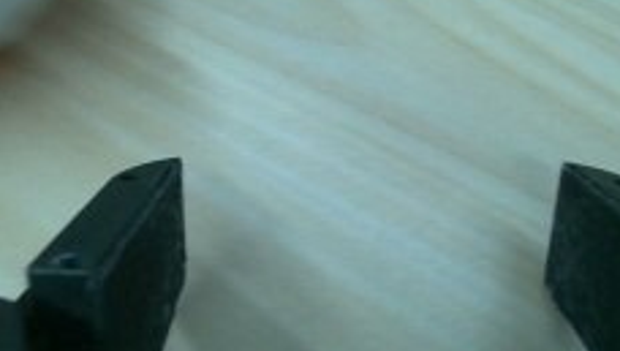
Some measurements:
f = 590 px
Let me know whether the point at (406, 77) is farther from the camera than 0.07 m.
yep

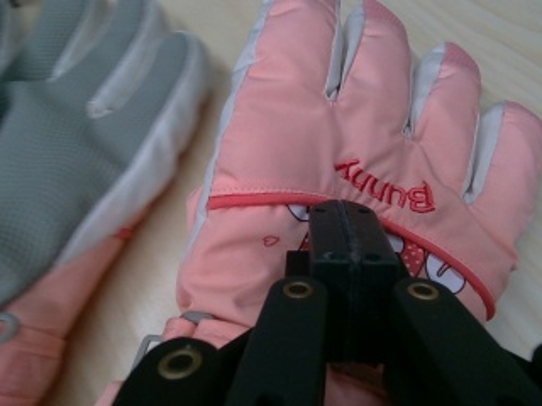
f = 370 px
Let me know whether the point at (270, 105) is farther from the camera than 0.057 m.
yep

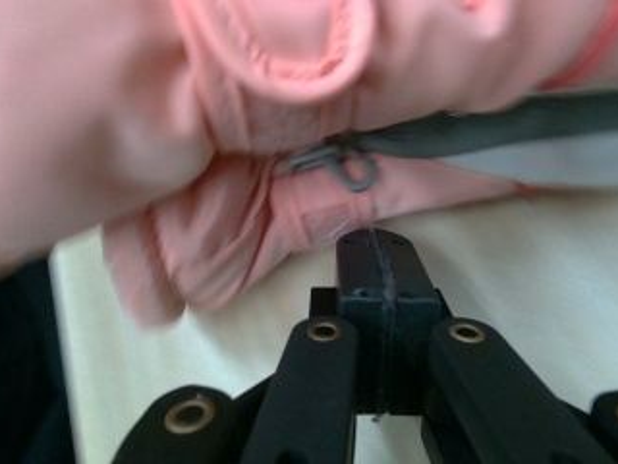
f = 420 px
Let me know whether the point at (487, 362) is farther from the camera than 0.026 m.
yep

